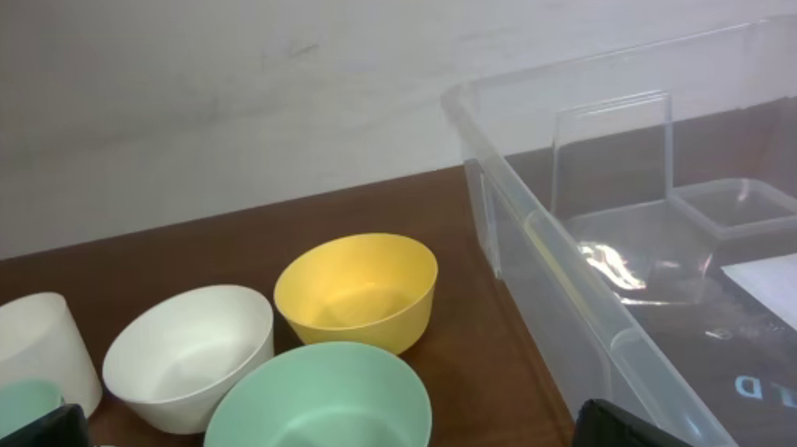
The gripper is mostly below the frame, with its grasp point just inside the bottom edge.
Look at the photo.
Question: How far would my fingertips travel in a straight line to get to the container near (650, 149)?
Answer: 449 mm

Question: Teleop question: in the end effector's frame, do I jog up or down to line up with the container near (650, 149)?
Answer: down

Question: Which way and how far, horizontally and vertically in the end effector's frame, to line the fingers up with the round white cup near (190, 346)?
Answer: left by 116 mm, down by 166 mm

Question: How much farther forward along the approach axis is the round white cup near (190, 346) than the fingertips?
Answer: 249 mm

